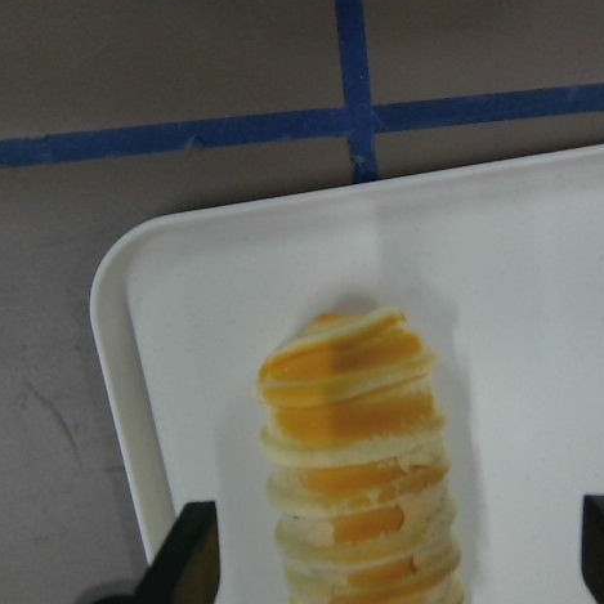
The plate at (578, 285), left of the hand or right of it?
right
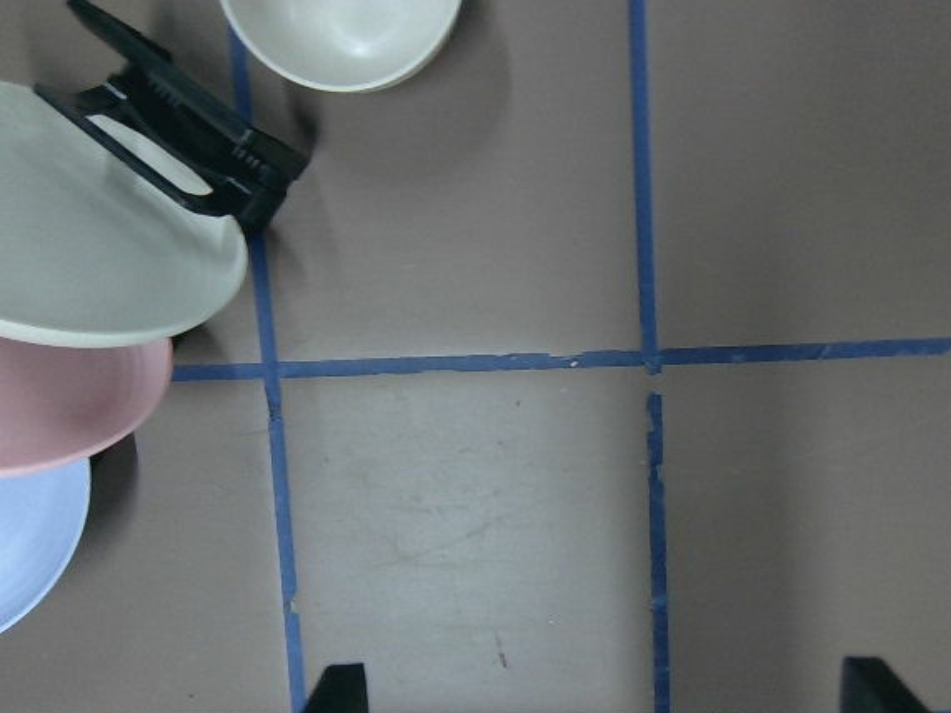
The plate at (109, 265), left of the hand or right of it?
left
